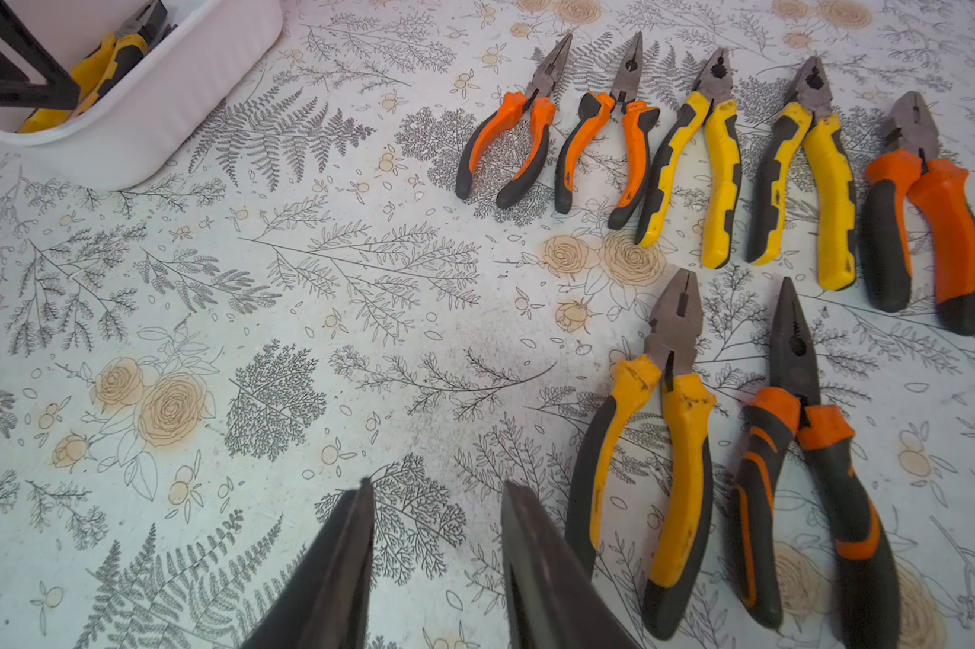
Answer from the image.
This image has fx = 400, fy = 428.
**Question:** If each object's y is its pixel distance from the top edge of the image, which is farther from zero, the yellow-handled pliers near column 664, row 363 or the yellow-and-black pliers near column 806, row 122?
**Answer:** the yellow-handled pliers

**Question:** Sliding the white storage box near column 194, row 75 straight sideways out of the frame, which way is the longer trip, right or left?
**Answer:** right

**Question:** To place a caption next to the yellow-and-black pliers near column 806, row 122 inside the gap between the yellow-and-black pliers near column 806, row 122 and the gripper, should it sit to the left or right of the yellow-and-black pliers near column 806, row 122?
**Answer:** left

